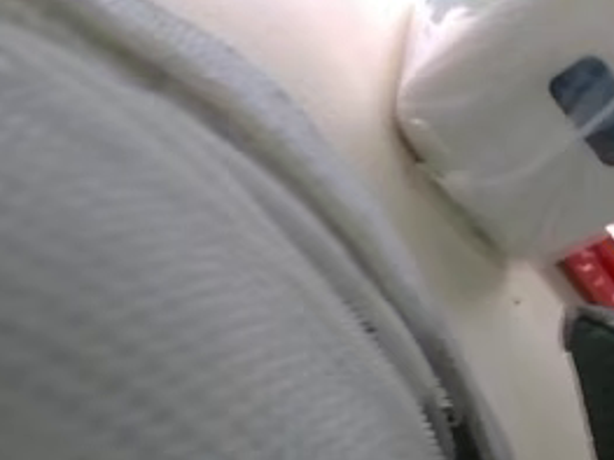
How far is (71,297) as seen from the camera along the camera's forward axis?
0.053 meters

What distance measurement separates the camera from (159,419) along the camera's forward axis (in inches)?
2.15

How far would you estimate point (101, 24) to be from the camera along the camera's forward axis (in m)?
0.077

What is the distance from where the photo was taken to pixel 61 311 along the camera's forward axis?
5.3cm

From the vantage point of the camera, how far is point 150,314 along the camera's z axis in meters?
0.054

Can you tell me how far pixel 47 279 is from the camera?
52 millimetres
